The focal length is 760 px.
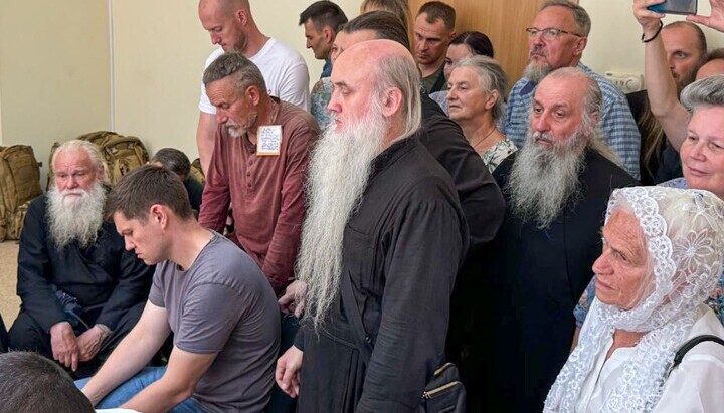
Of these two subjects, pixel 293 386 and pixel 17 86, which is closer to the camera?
pixel 293 386

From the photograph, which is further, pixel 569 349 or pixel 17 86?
pixel 17 86

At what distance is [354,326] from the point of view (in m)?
1.98

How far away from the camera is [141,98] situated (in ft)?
24.3

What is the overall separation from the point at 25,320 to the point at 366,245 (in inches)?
84.8

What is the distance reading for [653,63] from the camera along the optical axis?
2605mm

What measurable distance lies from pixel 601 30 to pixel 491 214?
6.58ft

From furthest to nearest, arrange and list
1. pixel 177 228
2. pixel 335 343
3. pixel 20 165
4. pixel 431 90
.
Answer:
pixel 20 165, pixel 431 90, pixel 177 228, pixel 335 343

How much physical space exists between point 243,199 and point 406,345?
4.81 ft

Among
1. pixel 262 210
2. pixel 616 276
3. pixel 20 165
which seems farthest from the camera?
pixel 20 165

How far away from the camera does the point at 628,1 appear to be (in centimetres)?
377

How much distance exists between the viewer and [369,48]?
2016mm

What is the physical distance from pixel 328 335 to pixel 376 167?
480 mm

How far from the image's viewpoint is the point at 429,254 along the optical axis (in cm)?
181

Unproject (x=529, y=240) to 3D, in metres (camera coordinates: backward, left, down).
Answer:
(-2.43, -0.54, 0.11)

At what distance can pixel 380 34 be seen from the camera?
2.71 meters

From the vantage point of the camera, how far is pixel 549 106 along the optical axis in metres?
2.54

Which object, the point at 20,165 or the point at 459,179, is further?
the point at 20,165

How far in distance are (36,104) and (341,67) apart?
19.6 feet

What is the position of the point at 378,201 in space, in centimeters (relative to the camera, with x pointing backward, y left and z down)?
(-194, -4, -1)

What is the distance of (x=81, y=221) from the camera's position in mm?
3447

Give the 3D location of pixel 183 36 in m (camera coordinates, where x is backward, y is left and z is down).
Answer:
(-6.86, 1.61, -1.53)

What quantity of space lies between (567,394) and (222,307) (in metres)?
1.09
